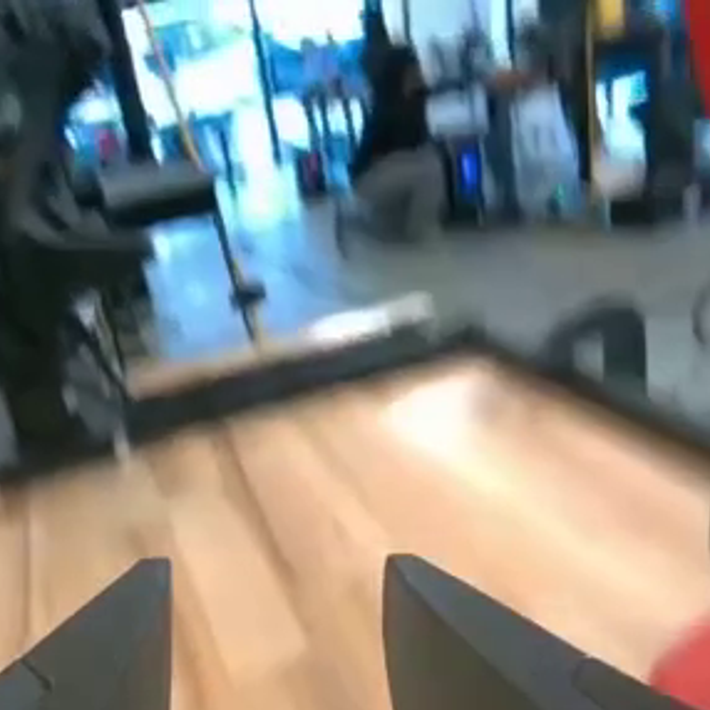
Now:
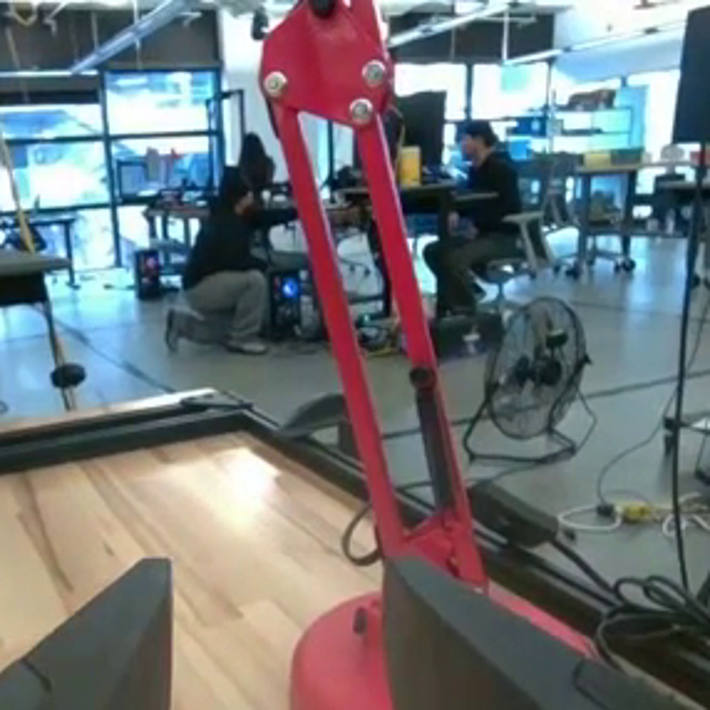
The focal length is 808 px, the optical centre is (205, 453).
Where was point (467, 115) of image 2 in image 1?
out of view
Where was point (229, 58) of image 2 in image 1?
out of view
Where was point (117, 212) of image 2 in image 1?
[273, 109]
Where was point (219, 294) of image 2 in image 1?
[391, 185]
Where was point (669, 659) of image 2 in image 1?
out of view
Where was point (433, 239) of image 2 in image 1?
[639, 89]
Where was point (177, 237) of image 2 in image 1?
[339, 128]
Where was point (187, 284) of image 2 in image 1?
[354, 178]
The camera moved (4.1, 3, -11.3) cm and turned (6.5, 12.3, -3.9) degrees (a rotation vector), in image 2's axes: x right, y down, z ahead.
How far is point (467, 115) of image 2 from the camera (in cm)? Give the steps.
In image 1: out of view, so can't triangulate
Estimated depth ≈ 528.8 cm
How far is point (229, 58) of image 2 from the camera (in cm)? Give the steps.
In image 1: out of view, so can't triangulate
Estimated depth ≈ 542.0 cm
